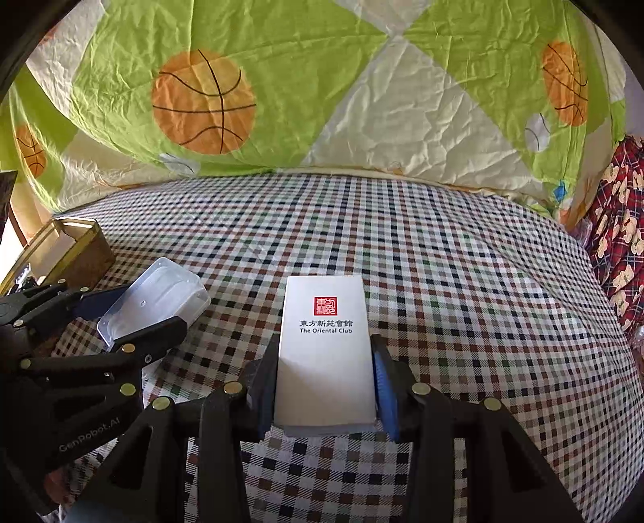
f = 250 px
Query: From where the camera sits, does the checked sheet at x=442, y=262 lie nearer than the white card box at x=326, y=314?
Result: Nope.
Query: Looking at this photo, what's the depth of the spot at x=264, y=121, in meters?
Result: 0.252
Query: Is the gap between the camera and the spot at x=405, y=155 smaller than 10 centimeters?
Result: Nope.
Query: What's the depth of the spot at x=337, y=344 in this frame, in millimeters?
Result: 103
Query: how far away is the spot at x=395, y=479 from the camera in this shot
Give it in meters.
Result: 0.090
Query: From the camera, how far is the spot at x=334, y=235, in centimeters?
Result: 23.0
